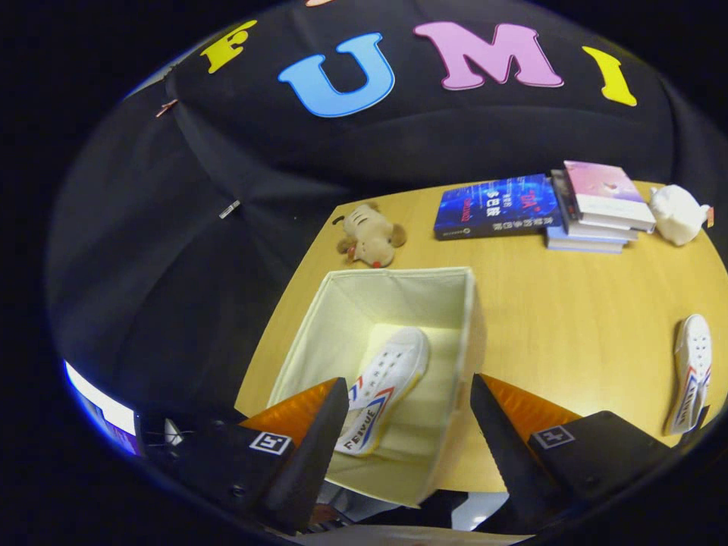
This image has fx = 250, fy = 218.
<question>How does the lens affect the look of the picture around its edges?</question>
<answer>The wide fisheye lens bends the scene into a rounded view, with dark corners.</answer>
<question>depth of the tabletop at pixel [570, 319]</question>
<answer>10.5 in.</answer>
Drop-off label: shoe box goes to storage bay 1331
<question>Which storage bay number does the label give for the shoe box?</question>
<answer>Bay 1331</answer>
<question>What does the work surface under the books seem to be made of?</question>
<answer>It seems to be made of light-coloured wood or a wood-look laminate.</answer>
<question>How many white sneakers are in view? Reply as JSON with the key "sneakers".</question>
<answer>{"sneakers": 2}</answer>
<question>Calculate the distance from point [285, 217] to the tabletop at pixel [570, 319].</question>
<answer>40.2 in.</answer>
